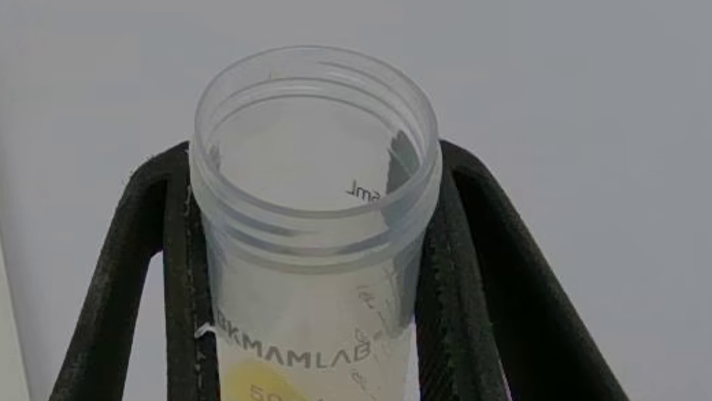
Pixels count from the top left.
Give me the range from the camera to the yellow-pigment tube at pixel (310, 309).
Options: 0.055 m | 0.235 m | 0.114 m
0.114 m
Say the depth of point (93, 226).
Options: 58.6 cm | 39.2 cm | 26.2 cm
39.2 cm
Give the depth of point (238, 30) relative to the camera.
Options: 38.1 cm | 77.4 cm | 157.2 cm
38.1 cm
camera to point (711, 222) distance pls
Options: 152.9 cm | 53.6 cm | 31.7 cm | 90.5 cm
31.7 cm
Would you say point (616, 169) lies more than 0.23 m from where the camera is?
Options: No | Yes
Yes
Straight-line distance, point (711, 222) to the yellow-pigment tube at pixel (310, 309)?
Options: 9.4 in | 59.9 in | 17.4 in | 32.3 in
9.4 in
